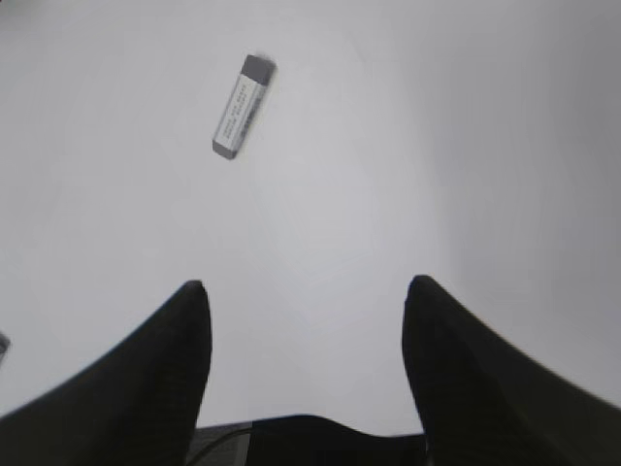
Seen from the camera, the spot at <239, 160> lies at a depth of 293 millimeters.
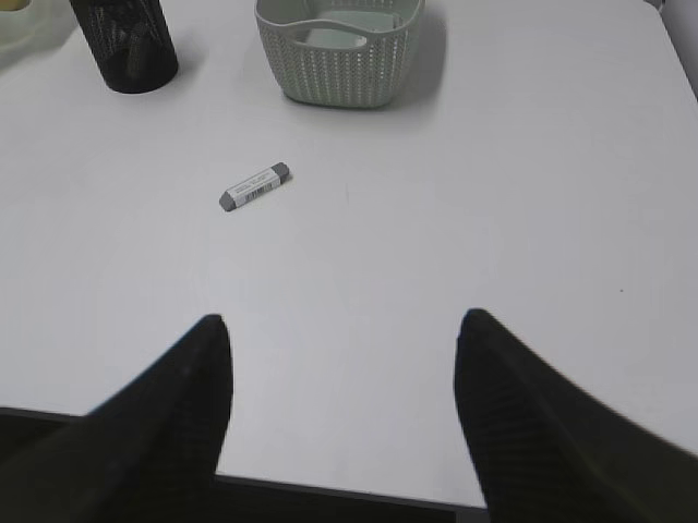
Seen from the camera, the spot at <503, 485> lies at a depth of 93 millimeters.
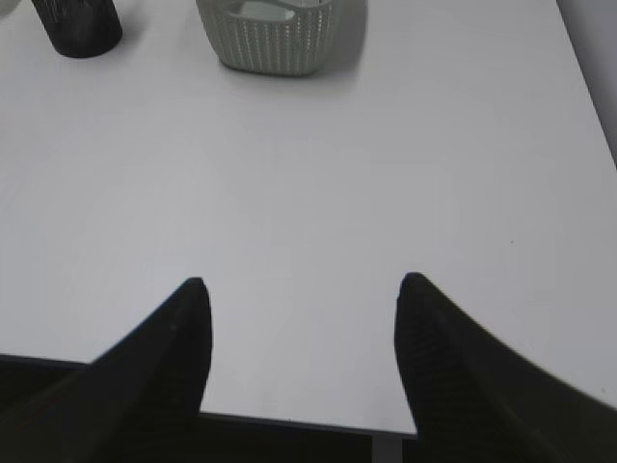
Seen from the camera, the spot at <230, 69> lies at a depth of 516 millimeters.
